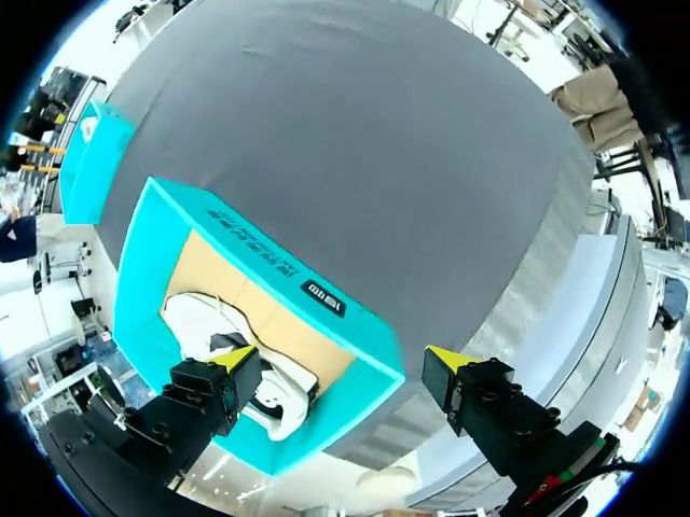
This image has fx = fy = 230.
For this image, determine the depth of the shoe @ (205,321). Use a full sentence.
Answer:
Along the camera's viewing axis, the shoe @ (205,321) is 28.0 centimeters out.
How far back from the lens is the spot at (247,151)? Use a full sentence.
Answer:
The spot at (247,151) appears at a camera distance of 31.4 centimeters.
From where the camera stands, is the spot at (204,208) or the spot at (356,299) closer? Use a full sentence.
Answer:
The nearer to the camera, of the spot at (204,208) and the spot at (356,299), is the spot at (204,208).
How far away does the spot at (336,102) sit from the point where this was shot? Use a full sentence.
Answer:
In this image, the depth of the spot at (336,102) is roughly 29.7 centimeters.
